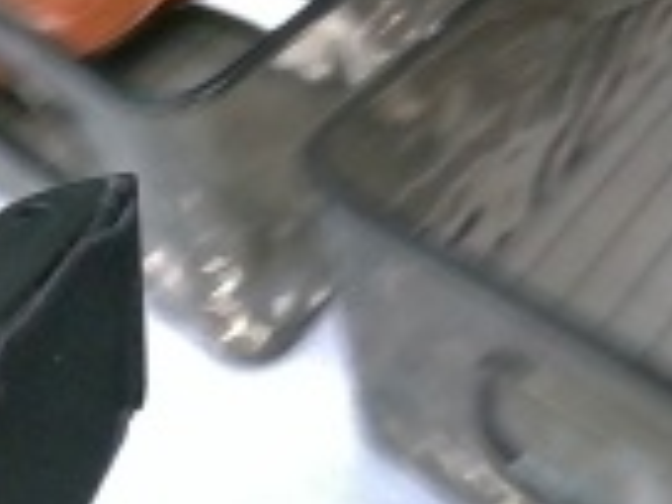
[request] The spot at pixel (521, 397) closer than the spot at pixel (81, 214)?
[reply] No.
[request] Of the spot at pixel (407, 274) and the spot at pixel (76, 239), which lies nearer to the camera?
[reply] spot at pixel (76, 239)
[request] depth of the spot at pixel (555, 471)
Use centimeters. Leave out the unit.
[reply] 16.2
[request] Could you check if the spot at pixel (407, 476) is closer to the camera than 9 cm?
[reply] No.
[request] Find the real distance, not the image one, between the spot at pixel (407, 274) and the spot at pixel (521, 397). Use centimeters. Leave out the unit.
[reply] 2.4
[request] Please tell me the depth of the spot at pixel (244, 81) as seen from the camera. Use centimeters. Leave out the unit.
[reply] 16.6
